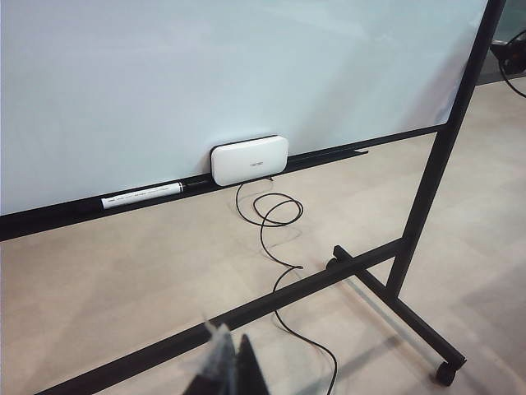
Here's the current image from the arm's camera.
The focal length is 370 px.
* **remaining gripper advance to the whiteboard near (123, 90):** 394 mm
* **L/R of the whiteboard near (123, 90) w.r.t. gripper:** left
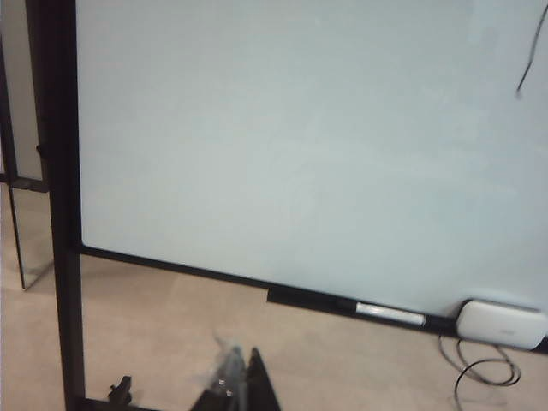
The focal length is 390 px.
* **remaining gripper advance to the whiteboard near (348, 149):** 425 mm
* **L/R of the whiteboard near (348, 149) w.r.t. gripper:** right
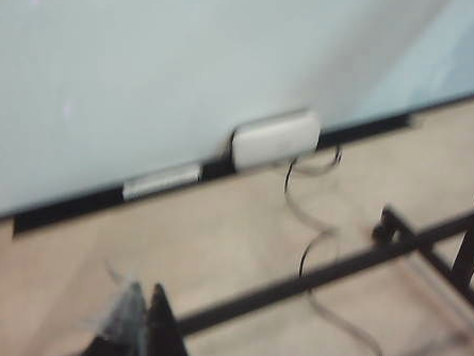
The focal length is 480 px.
* **remaining gripper advance to the whiteboard near (69, 20):** 419 mm
* **L/R of the whiteboard near (69, 20) w.r.t. gripper:** left
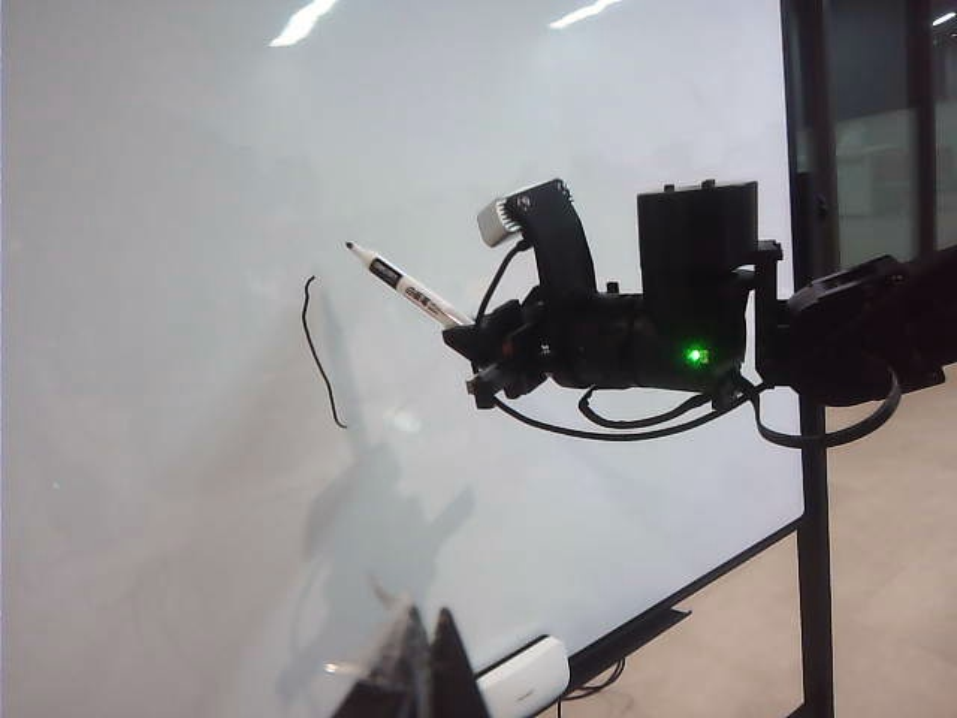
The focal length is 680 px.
* **remaining gripper advance to the marker pen near (437, 313):** 387 mm
